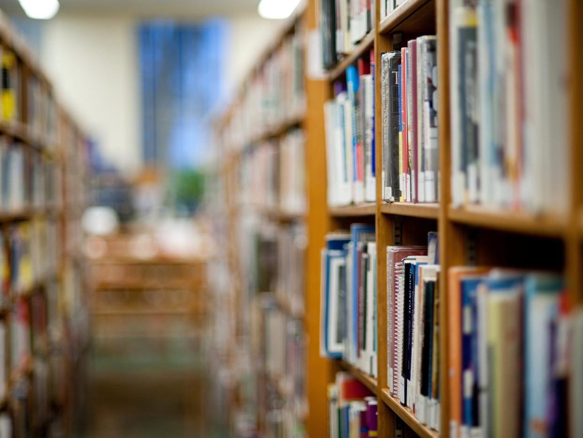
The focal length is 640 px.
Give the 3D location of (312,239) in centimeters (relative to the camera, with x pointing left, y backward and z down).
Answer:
(-8, -230, 8)

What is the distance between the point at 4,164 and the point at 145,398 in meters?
3.09

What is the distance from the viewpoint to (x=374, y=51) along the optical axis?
5.17 feet

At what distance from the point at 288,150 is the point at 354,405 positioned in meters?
1.33

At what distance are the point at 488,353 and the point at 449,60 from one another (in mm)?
514

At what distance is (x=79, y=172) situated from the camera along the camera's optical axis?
604 centimetres

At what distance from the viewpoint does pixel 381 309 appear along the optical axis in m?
1.54

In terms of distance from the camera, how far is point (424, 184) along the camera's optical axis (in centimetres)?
131

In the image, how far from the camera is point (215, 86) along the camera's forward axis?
11.1m

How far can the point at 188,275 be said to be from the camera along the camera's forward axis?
8.02 m

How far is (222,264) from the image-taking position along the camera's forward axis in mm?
5809

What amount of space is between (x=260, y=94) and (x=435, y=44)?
7.67ft

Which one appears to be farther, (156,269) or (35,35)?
(35,35)

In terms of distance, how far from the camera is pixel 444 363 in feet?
3.71

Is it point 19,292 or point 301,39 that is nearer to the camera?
point 301,39

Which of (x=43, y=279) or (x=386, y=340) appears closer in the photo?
(x=386, y=340)

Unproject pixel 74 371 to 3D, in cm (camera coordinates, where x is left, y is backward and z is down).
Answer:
(169, -495, 119)

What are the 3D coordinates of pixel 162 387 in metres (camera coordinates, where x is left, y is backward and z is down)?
(1.15, -5.64, 1.49)

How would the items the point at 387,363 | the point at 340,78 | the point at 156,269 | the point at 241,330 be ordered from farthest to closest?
the point at 156,269 → the point at 241,330 → the point at 340,78 → the point at 387,363

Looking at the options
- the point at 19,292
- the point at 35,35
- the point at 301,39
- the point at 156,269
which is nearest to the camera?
the point at 301,39

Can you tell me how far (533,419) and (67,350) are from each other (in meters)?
4.30

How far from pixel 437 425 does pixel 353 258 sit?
598 millimetres

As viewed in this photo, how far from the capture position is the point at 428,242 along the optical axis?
144cm
